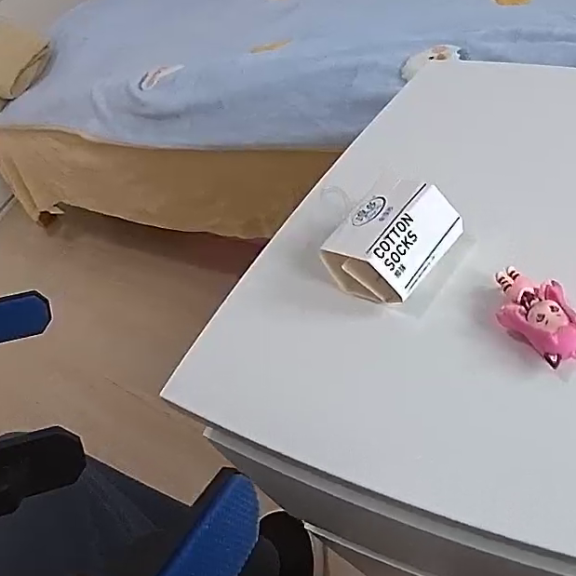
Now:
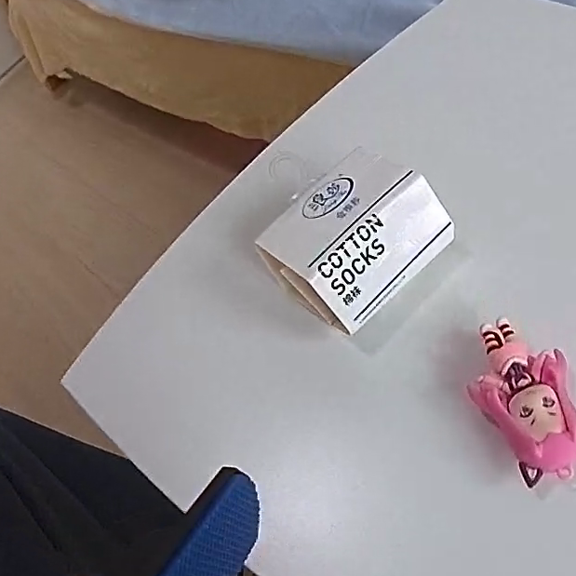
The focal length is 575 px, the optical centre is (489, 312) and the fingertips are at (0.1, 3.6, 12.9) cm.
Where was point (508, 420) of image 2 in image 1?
[528, 326]
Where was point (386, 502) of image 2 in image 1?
[447, 409]
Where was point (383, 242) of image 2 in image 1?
[416, 232]
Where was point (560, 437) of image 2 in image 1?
[568, 328]
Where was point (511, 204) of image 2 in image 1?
[500, 202]
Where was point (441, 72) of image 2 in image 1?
[425, 127]
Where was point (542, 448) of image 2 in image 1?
[557, 337]
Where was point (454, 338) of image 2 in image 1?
[478, 293]
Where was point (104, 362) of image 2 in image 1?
[202, 367]
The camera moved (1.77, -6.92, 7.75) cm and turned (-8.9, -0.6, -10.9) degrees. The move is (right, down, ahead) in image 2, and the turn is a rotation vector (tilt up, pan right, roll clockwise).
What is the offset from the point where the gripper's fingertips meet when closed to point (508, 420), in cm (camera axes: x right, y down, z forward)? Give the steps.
In image 1: (528, 326)
Lens distortion: small
With the camera's turn undone = (528, 326) rotated by (8.9, 0.6, 10.9) degrees = (539, 245)
Parallax in y = 245 − 420 = -175 px
Pixels from centre = 245 − 312 = -67 px
Depth = (focal length × move down − pixels from centre × move ahead) ÷ parallax = (575 × (-6.92) − (-67) × 7.75) ÷ (-175) = (-3979 − (-519.25)) ÷ (-175) = -3459.75 ÷ (-175) = 19.8 cm
Right of the camera = (x − centre x) × depth ÷ focal length = (508 − 489) × 19.8 ÷ 575 = 0.7 cm
Down from the camera = (y − centre y) × depth ÷ focal length = (420 − 312) × 19.8 ÷ 575 = 3.7 cm
From the fingertips = (right, down, depth) − fingertips = (0.7, 3.7, 19.8) − (0.1, 3.6, 12.9) = (0.6, 0.1, 6.9) cm
Between the fingers? no
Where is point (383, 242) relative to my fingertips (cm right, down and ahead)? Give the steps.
In image 1: (416, 232)
Lens distortion: small
With the camera's turn undone = (416, 232) rotated by (8.9, 0.6, 10.9) degrees = (445, 126)
Parallax in y = 126 − 242 = -116 px
Pixels from centre = 126 − 312 = -186 px
Depth = (focal length × move down − pixels from centre × move ahead) ÷ parallax = (575 × (-6.92) − (-186) × 7.75) ÷ (-116) = (-3979 − (-1441.5)) ÷ (-116) = -2537.5 ÷ (-116) = 21.9 cm
Right of the camera = (x − centre x) × depth ÷ focal length = (383 − 489) × 21.9 ÷ 575 = -4.0 cm
Down from the camera = (y − centre y) × depth ÷ focal length = (242 − 312) × 21.9 ÷ 575 = -2.7 cm
From the fingertips = (right, down, depth) − fingertips = (-4.0, -2.7, 21.9) − (0.1, 3.6, 12.9) = (-4.1, -6.3, 9.0) cm
Between the fingers? no
